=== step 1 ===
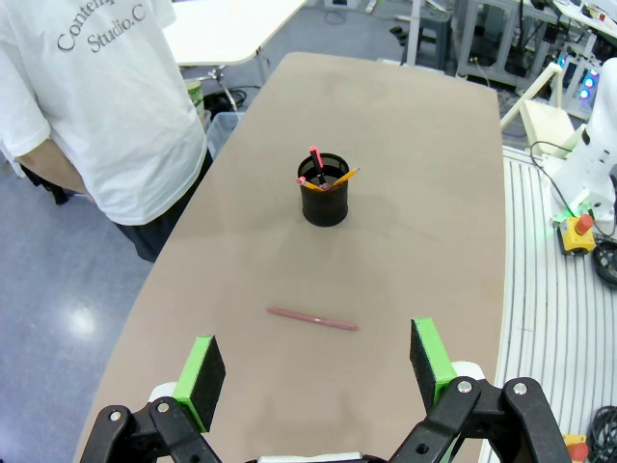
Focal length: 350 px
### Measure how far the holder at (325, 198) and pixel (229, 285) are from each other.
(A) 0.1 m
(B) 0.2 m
B

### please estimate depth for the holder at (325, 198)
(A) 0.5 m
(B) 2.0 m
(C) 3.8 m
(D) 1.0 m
A

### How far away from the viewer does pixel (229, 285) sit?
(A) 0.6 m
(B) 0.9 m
A

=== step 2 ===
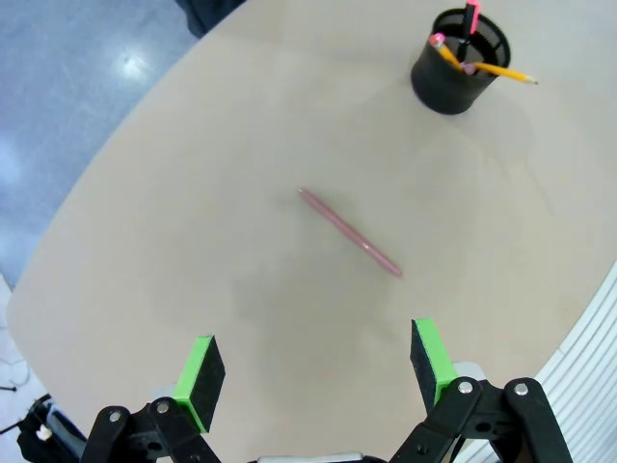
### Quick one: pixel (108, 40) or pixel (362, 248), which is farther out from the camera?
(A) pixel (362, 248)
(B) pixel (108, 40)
B

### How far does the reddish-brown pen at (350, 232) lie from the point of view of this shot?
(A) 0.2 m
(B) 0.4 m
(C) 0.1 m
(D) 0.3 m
B

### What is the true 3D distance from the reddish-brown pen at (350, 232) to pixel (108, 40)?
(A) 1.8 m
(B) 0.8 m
A

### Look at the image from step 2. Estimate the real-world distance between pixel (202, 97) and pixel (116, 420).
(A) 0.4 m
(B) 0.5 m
A

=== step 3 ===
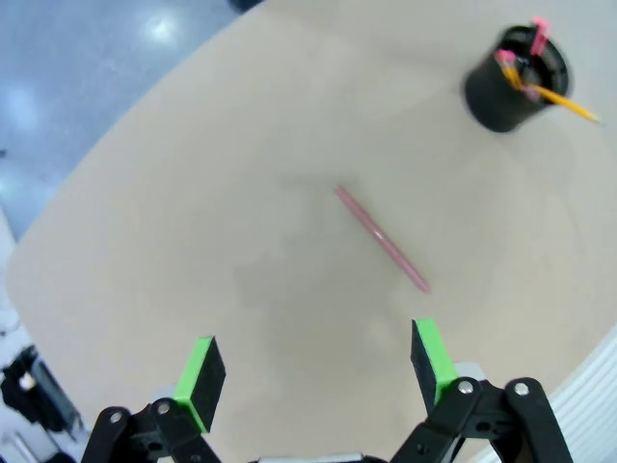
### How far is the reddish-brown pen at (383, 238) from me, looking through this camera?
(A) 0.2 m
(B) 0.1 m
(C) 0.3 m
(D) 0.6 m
C

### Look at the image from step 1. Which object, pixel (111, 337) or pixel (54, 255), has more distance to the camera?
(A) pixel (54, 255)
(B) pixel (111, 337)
A

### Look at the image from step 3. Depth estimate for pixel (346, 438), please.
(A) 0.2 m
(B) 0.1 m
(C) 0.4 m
C

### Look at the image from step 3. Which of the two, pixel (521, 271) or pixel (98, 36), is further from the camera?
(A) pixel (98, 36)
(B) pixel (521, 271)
A

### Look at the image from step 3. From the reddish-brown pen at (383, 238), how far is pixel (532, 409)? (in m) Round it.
0.3 m.

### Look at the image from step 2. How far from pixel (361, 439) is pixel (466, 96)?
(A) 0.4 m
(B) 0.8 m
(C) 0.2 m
A

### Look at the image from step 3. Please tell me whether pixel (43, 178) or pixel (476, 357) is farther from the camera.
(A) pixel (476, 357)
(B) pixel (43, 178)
B

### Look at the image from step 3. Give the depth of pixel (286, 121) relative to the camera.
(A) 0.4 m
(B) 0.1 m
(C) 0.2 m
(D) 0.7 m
A

